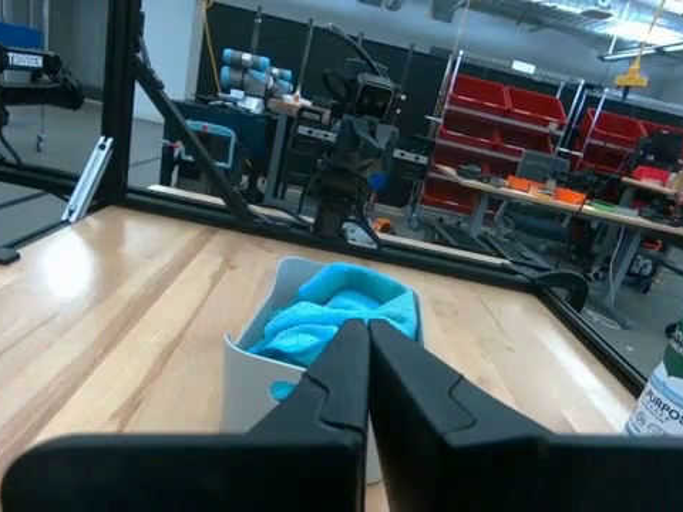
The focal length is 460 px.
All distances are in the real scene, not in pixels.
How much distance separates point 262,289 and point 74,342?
22.6cm

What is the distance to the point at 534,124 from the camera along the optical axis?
12.111ft

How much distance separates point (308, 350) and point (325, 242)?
46.4cm

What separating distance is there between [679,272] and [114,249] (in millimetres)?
3910

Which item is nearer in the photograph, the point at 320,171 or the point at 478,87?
the point at 320,171

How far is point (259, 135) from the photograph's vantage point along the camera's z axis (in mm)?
2527

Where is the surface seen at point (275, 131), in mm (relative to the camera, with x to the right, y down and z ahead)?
(-374, -701, 2604)

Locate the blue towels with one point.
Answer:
[336, 316]

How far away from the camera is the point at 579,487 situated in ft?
0.123

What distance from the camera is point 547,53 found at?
419.1 cm

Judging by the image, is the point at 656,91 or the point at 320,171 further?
the point at 656,91

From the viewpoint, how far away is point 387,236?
85.8cm

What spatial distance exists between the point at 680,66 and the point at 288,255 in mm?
4853

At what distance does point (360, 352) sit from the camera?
0.285 feet

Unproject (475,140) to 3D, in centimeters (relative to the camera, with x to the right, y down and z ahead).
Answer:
(106.8, -92.3, 373.1)

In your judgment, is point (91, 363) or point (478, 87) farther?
point (478, 87)

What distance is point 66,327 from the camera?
0.399 m

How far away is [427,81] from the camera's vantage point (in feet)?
13.027
